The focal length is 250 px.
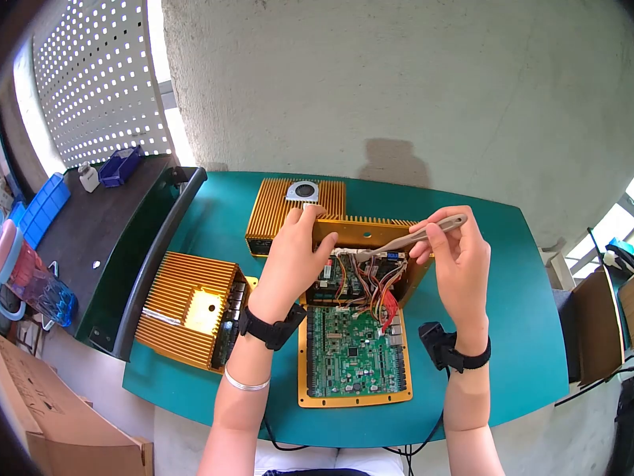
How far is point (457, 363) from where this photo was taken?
0.721 feet

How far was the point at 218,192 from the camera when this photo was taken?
1.942 ft

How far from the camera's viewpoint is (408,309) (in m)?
0.405

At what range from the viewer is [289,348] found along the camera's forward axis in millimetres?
364

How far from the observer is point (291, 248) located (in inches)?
10.93

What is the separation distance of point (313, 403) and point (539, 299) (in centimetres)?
57.4

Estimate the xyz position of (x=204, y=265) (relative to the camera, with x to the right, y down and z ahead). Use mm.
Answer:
(-194, 46, 385)

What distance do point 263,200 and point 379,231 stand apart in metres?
0.248

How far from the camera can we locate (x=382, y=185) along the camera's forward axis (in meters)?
0.643

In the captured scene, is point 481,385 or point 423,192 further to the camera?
point 423,192

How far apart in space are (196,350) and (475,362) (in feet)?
1.224

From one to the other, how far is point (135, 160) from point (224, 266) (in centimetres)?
42.5

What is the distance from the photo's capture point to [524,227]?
1.778 feet

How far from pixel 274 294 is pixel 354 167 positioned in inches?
17.65

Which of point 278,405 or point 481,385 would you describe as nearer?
point 481,385

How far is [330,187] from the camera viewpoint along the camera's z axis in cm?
50.5

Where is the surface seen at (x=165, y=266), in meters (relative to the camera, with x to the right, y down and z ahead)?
(-0.279, 0.049, 0.385)

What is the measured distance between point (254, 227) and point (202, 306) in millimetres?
170

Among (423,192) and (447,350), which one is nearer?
(447,350)

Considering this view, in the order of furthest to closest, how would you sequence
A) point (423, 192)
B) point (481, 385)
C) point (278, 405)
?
point (423, 192) → point (278, 405) → point (481, 385)

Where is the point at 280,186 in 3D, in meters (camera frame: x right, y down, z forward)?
(-0.076, -0.108, 0.501)

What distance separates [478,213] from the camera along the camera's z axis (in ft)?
1.960

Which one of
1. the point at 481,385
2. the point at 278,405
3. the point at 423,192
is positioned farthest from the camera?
the point at 423,192
